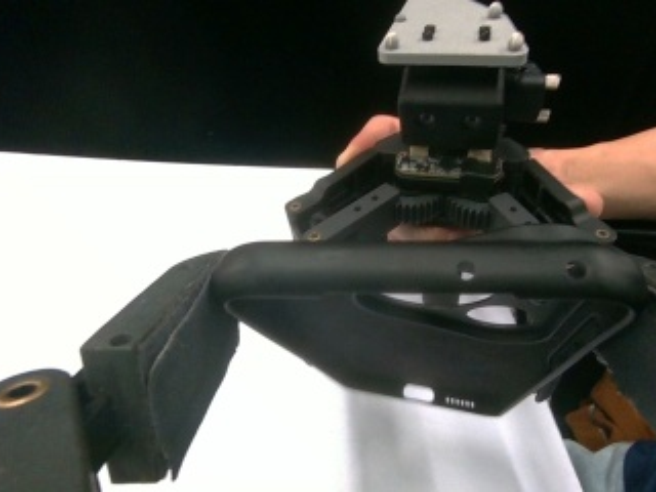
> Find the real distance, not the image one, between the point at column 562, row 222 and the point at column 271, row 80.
27.1 inches
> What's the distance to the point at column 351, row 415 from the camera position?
9.8 inches
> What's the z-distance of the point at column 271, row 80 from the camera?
30.6 inches
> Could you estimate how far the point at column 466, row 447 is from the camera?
9.2 inches
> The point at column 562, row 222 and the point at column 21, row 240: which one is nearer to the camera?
the point at column 562, row 222
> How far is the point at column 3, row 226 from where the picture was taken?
15.1 inches
